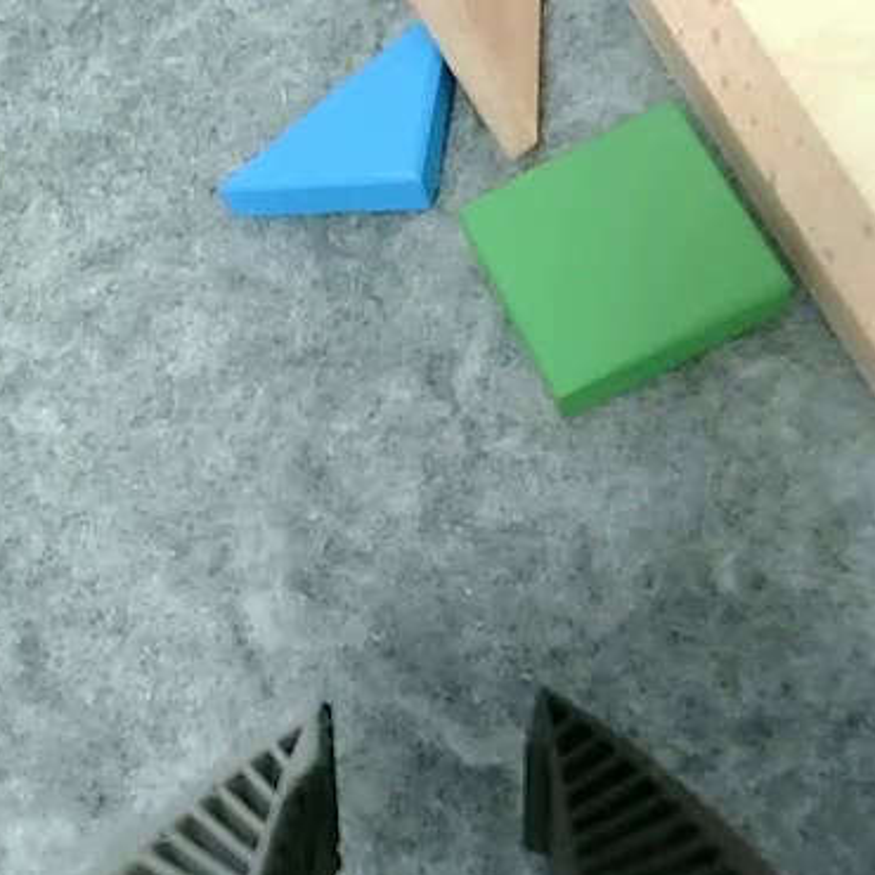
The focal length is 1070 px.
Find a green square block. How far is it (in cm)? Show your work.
Location: (620, 249)
Edges: (511, 315), (736, 199)
Apparent span = sqrt((736 - 511)^2 + (315 - 199)^2) = 253 px
Real span: about 3.3 cm
Distance = focal length * real span / apparent span = 1070 * 3.3 / 253 = 14.0 cm
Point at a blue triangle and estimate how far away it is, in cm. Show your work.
Location: (363, 152)
Edges: (317, 105), (401, 208)
Apparent span = sqrt((401 - 317)^2 + (208 - 105)^2) = 133 px
Real span: about 2.1 cm
Distance = focal length * real span / apparent span = 1070 * 2.1 / 133 = 16.9 cm
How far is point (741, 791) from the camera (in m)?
0.14
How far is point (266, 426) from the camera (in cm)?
16.1
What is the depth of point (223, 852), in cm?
10.1
